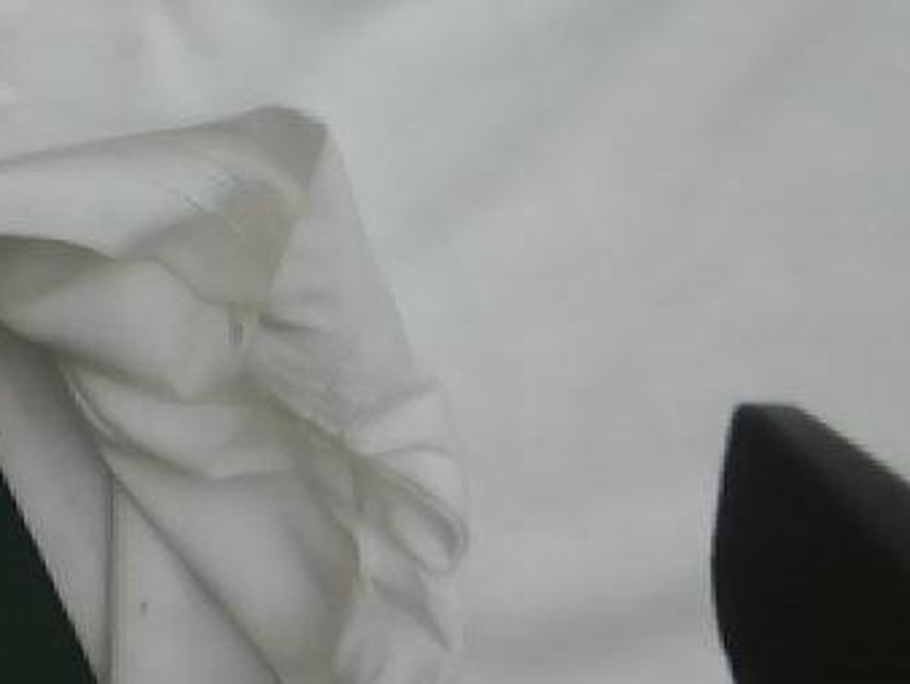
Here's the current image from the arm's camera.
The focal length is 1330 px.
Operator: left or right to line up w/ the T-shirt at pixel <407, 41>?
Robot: Right
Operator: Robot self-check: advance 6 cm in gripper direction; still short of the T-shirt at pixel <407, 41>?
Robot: Yep
